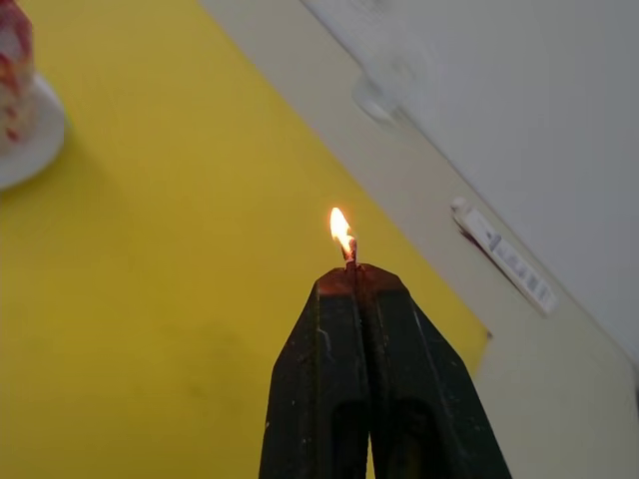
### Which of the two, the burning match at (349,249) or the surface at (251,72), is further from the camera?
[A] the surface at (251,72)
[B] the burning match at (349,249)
A

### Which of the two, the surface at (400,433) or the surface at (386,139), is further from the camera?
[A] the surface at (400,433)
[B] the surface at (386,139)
B

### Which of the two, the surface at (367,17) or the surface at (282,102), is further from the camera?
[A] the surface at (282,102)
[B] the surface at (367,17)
B

